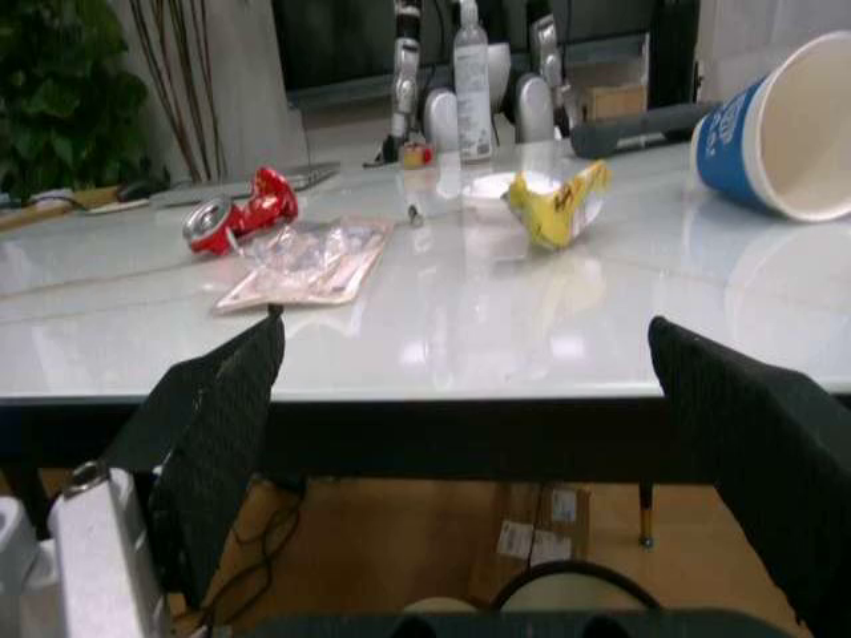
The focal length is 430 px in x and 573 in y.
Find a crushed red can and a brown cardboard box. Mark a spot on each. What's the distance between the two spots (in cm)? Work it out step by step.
Crushed red can: pixel (273, 202), depth ≈ 47.3 cm
Brown cardboard box: pixel (503, 557), depth ≈ 86.2 cm
Offset in the image plane ≈ 56.2 cm
Depth offset = 86.2 − 47.3 = 38.9 cm
Total distance = √(offset in the image plane² + depth offset²) = √(56.2² + 38.9²) = 68.3 cm
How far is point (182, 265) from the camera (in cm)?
42.3
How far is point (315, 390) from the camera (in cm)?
20.0
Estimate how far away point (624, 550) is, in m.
1.095
